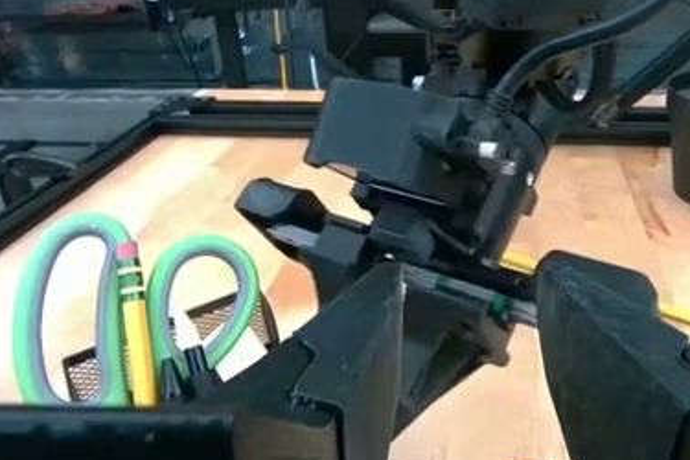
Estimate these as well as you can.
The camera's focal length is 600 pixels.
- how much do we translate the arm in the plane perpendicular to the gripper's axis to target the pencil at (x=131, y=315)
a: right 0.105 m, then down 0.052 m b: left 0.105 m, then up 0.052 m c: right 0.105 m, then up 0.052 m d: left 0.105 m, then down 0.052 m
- d
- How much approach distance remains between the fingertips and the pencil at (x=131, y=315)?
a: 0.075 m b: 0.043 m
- a
